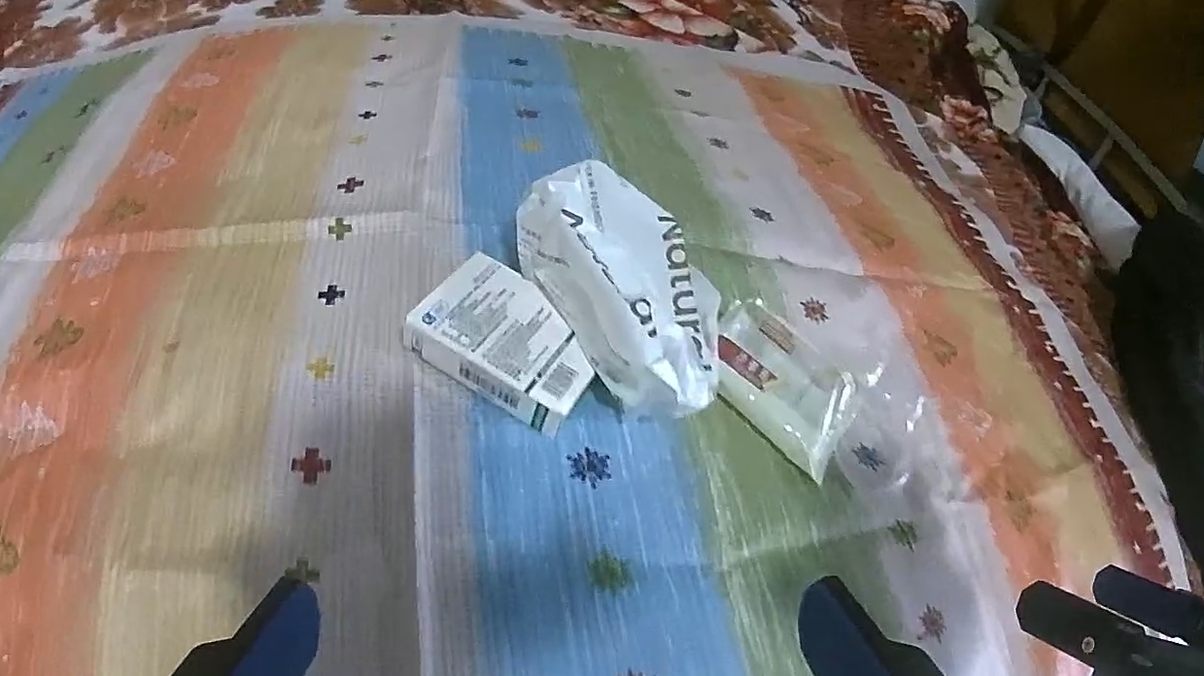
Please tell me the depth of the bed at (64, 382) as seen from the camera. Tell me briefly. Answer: The depth of the bed at (64, 382) is 10.7in.
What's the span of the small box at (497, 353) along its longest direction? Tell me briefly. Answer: Physically, the small box at (497, 353) is about 4.0in in length.
